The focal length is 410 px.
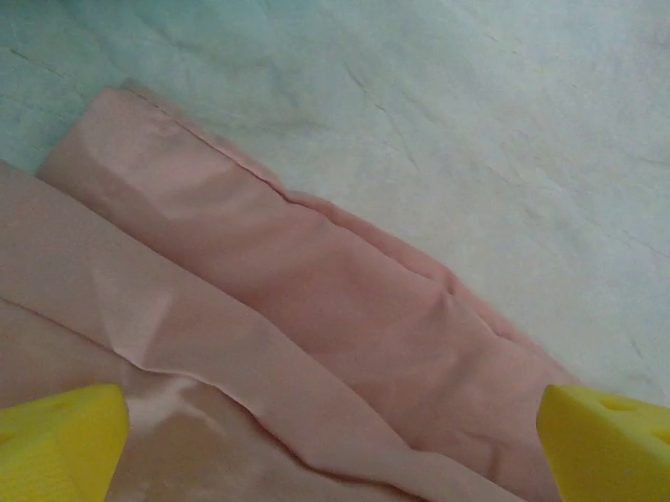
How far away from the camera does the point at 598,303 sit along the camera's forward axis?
0.646 feet

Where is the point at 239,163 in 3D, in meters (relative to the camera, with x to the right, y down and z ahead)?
(-0.030, -0.030, 0.138)

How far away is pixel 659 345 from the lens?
210 mm

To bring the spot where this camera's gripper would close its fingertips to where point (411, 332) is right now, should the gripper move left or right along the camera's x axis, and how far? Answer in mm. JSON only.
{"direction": "right", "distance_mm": 30}

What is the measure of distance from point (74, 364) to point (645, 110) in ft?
1.02

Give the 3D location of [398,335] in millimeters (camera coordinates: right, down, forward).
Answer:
(25, 30, 151)

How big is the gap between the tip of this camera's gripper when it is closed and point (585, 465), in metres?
0.05

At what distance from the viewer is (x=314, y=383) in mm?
139

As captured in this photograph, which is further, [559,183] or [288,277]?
[559,183]

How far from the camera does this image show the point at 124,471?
117mm

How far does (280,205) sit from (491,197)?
0.319 feet

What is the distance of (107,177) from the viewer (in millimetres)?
121

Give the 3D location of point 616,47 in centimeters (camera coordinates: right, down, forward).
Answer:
(16.9, -12.0, 23.9)

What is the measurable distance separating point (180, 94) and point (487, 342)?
14.4 centimetres

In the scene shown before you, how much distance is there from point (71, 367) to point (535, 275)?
18.0 centimetres

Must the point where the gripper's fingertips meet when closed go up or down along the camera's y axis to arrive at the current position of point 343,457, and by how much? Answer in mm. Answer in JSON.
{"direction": "down", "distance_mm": 34}

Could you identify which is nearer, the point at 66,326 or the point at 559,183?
the point at 66,326

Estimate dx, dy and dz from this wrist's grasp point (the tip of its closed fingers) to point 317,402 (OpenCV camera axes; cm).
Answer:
(-0.5, 1.5, 4.6)

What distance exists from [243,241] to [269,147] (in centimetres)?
3.5

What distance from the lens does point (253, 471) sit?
0.13m

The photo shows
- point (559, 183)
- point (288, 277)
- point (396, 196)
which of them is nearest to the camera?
point (288, 277)

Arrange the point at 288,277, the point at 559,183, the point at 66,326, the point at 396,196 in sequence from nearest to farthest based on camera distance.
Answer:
the point at 66,326 < the point at 288,277 < the point at 396,196 < the point at 559,183

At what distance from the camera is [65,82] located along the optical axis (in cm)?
12.1

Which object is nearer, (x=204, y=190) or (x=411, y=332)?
(x=204, y=190)

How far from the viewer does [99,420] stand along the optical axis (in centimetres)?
8.4

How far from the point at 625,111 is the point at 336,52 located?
0.18 m

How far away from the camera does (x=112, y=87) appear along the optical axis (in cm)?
12.6
